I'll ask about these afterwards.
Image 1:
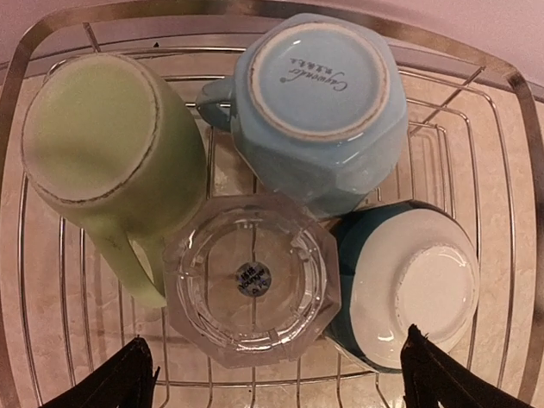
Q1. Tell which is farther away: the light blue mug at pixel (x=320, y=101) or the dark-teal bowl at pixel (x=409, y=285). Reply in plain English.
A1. It would be the dark-teal bowl.

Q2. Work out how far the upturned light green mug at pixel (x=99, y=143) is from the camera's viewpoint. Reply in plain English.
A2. It's roughly 3.5 inches from the lens.

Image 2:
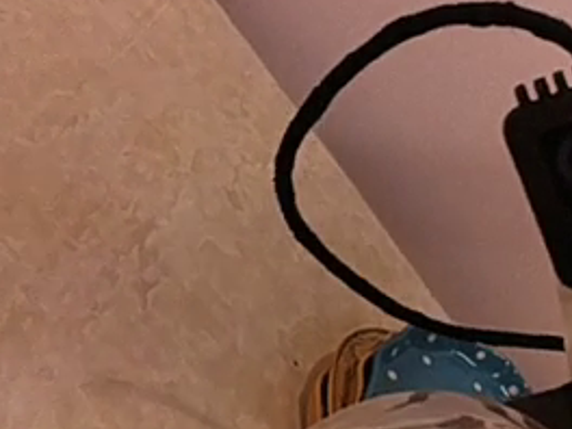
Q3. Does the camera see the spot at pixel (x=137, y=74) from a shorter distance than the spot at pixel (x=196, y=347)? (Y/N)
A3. N

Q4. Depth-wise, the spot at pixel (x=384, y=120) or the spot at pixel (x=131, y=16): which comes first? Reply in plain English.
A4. The spot at pixel (x=131, y=16), by the look of it.

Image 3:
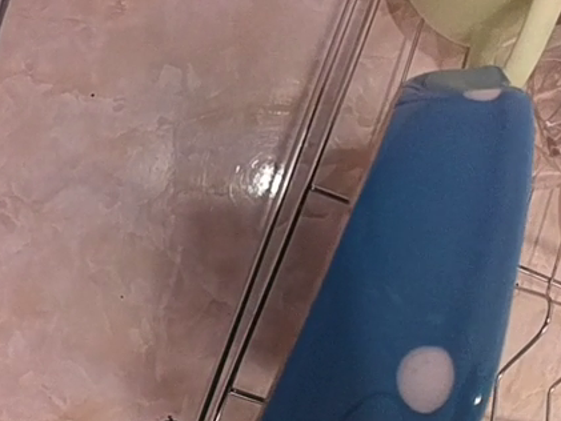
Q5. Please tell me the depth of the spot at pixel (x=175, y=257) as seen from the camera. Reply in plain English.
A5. 9.6 inches or so.

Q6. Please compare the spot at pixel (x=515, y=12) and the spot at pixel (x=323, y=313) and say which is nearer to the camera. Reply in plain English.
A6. Should be the spot at pixel (x=323, y=313).

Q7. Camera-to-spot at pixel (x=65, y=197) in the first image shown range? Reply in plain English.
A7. About 3.4 inches from the camera.

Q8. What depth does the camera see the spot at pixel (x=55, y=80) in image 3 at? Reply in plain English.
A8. I'd say 9.4 inches.

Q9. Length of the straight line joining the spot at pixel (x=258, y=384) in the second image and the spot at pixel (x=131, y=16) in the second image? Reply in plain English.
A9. Roughly 13.0 inches.

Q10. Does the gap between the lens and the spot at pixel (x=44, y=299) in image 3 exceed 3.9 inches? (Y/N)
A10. Y

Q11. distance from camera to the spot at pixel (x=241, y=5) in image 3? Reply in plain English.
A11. That's 9.7 inches.

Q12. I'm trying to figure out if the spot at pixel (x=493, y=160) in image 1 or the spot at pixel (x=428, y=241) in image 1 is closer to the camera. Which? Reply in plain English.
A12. The spot at pixel (x=428, y=241) in image 1 is in front.

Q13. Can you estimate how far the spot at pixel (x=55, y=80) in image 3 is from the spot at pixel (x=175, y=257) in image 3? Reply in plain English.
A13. About 4.8 inches apart.

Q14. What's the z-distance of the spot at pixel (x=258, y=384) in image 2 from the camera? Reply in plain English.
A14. 19.4 inches from the camera.

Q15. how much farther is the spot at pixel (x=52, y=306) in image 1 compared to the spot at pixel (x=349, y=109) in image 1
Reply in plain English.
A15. 4.0 inches.

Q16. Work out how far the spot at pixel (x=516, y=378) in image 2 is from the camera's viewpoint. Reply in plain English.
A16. Maybe 23.1 inches.

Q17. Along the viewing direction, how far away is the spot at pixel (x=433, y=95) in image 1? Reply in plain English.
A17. About 10.2 inches from the camera.

